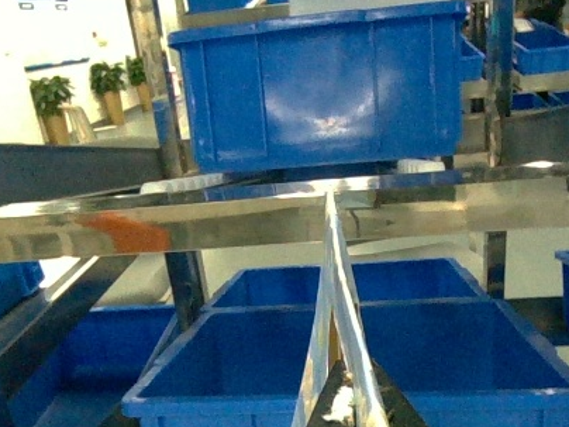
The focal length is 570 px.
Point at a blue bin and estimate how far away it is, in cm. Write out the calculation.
Location: (380, 92)
Endpoints: (189, 103), (460, 77)
Size in pixels = sqrt((460 - 189)^2 + (103 - 77)^2) = 272 px
Actual size: about 32.4 cm
Distance from the camera = focal length * actual size / size in pixels = 570 * 32.4 / 272 = 67.9 cm
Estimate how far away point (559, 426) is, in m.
0.548
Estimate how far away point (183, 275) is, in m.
1.194
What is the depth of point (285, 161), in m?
0.693
